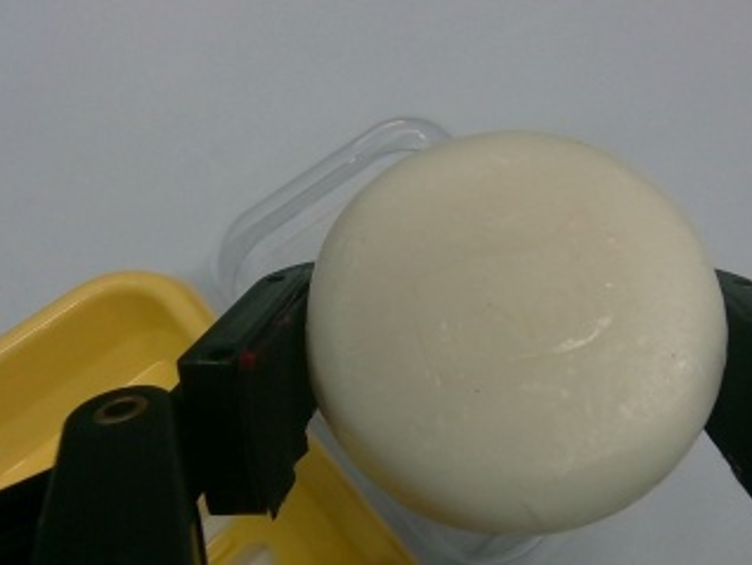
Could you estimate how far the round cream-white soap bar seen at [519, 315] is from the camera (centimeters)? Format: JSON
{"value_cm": 7.2}
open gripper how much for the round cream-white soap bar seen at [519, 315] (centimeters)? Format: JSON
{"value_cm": 6.1}
